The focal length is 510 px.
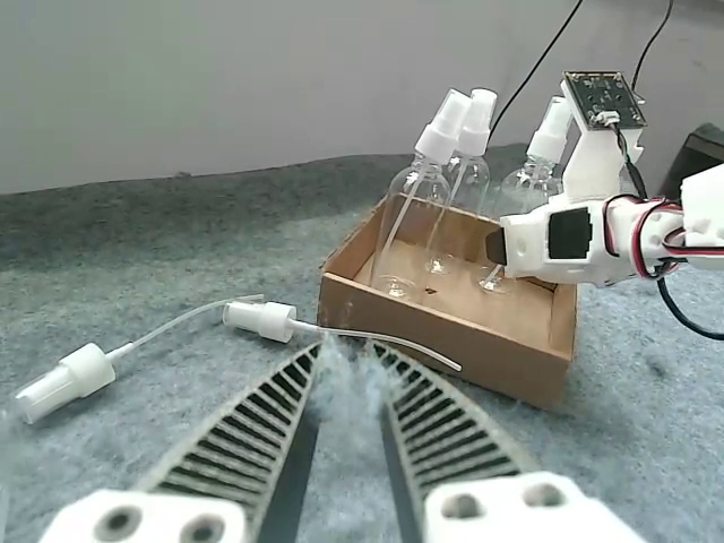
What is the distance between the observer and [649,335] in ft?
1.27

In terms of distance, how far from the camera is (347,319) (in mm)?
319

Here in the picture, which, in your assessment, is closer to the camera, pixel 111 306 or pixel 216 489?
pixel 216 489

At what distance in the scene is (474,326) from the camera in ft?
0.95

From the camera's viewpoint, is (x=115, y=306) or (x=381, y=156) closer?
(x=115, y=306)

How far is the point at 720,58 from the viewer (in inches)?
35.56

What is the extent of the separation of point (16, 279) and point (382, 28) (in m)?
0.40

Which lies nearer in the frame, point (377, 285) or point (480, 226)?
point (377, 285)

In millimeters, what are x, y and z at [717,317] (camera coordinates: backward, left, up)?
(-424, -295, -37)

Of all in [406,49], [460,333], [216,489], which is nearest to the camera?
[216,489]

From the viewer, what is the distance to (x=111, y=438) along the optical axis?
0.24 metres

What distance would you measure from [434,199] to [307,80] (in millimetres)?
252

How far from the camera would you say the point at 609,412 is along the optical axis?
1.022ft

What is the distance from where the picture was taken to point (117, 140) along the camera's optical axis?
436mm

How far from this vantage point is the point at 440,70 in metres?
0.60

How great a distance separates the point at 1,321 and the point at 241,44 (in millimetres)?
297

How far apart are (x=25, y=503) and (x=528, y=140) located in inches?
28.30

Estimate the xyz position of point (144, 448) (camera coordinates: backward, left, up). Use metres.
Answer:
(-0.240, 0.102, -0.083)

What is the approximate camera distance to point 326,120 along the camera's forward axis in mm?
546

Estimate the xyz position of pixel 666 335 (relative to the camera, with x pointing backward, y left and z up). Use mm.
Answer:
(-392, -233, -48)

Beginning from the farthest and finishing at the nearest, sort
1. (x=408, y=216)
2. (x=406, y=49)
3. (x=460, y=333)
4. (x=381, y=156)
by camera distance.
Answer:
(x=381, y=156)
(x=406, y=49)
(x=408, y=216)
(x=460, y=333)

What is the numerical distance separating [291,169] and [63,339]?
0.30 metres

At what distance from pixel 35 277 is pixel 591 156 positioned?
13.47 inches
